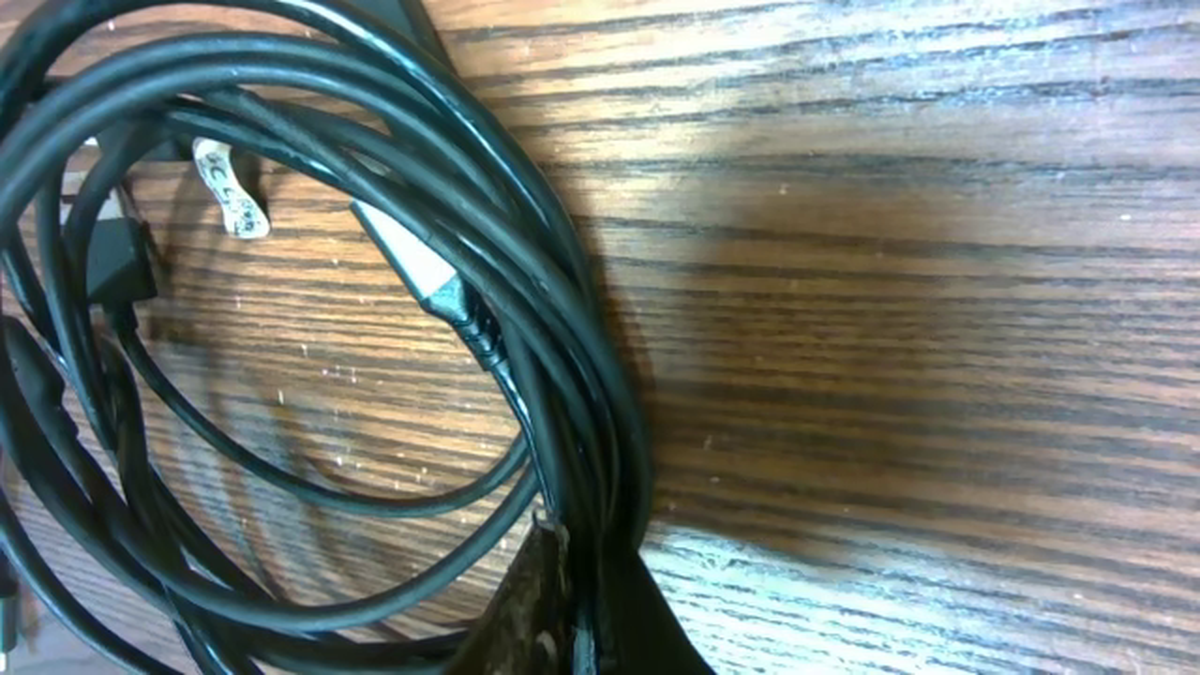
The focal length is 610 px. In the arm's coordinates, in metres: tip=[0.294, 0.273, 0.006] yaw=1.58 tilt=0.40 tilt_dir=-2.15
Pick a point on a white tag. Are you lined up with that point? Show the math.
White tag: at (248, 225)
Spot straight below the gripper: (609, 533)
Gap right in the picture ~ -0.082 m
Gap up in the picture ~ 0.050 m
Picture right, in the arm's axes = (cos(yaw), sin(yaw)) = (cos(1.58), sin(1.58)) = (-0.009, 1.000)
Picture up, in the arm's axes = (-sin(yaw), cos(yaw)) = (-1.000, -0.009)
Move = gap right * picture right + gap up * picture up = -0.082 * (-0.009, 1.000) + 0.050 * (-1.000, -0.009) = (-0.049, -0.082) m
Target = tip + move = (0.294, 0.273) + (-0.049, -0.082) = (0.245, 0.191) m
Length of the move = sqrt((-0.049)**2 + (-0.082)**2) = 0.096 m
Lined up (within 0.02 m)? 0.096 >= 0.02, so no
